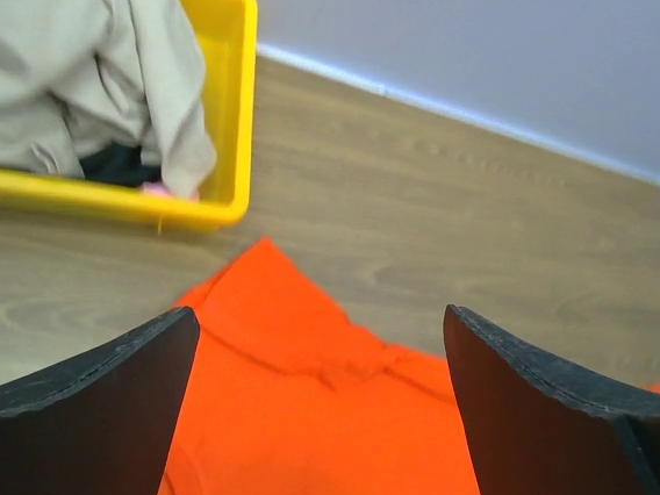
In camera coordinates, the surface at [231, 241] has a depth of 40.7 centimetres.
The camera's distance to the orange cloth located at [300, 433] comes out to 36.4 centimetres.
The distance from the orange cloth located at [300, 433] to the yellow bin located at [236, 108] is 28.0 centimetres.
